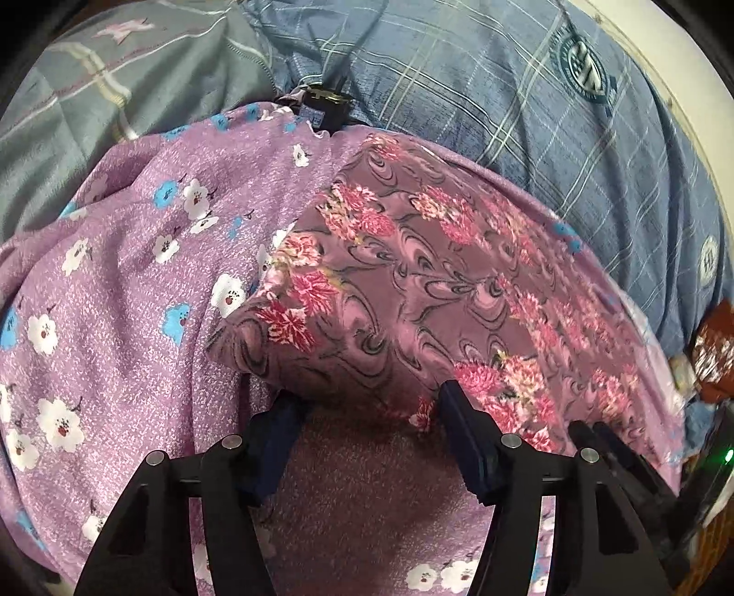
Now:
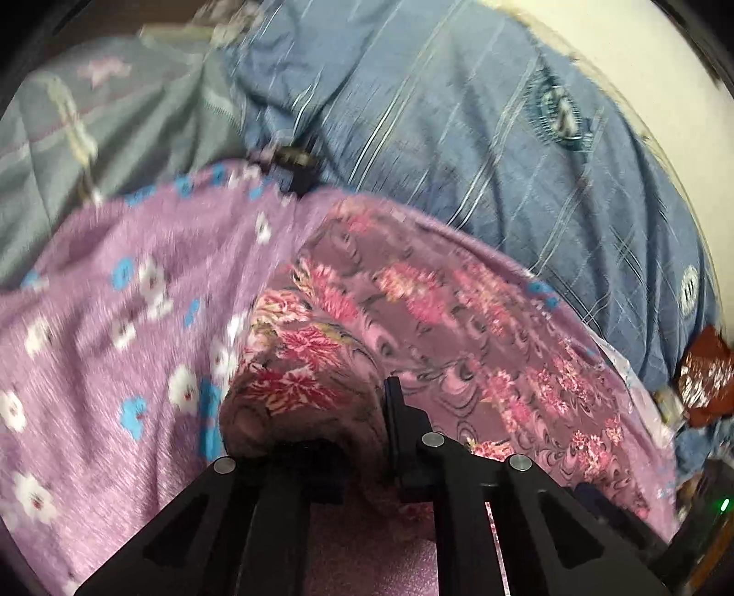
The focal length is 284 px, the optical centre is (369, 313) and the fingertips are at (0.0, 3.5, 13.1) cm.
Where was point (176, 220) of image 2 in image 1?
[218, 147]
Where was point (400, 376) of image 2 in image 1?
[436, 286]
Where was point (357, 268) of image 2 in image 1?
[393, 190]
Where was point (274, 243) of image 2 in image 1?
[313, 168]
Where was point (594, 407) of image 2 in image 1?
[613, 350]
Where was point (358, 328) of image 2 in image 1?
[396, 241]
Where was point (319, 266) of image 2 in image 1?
[358, 187]
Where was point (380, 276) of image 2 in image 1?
[415, 197]
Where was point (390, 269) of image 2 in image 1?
[424, 193]
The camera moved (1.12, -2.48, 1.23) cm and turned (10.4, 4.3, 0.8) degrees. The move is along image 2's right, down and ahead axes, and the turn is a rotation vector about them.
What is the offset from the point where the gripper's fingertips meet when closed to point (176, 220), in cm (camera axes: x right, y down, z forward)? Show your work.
In image 1: (218, 147)
Lens distortion: too large to triangulate
Depth ≈ 16.9 cm
Right of the camera ≈ -14.5 cm
Down from the camera ≈ -7.0 cm
Offset = (right, down, depth) - fingertips = (-14.5, -7.0, 16.9) - (0.0, 3.5, 13.1) = (-14.5, -10.5, 3.8) cm
Would the fingertips close on that exact spot? no
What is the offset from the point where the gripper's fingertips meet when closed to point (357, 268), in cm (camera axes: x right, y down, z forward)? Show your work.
In image 1: (393, 190)
Lens distortion: too large to triangulate
Depth ≈ 19.0 cm
Right of the camera = (x - centre x) × depth / focal length = (357 - 369) × 19.0 / 284 = -0.8 cm
Down from the camera = (y - centre y) × depth / focal length = (268 - 313) × 19.0 / 284 = -3.0 cm
Offset = (right, down, depth) - fingertips = (-0.8, -3.0, 19.0) - (0.0, 3.5, 13.1) = (-0.8, -6.5, 5.9) cm
Would the fingertips close on that exact spot? no
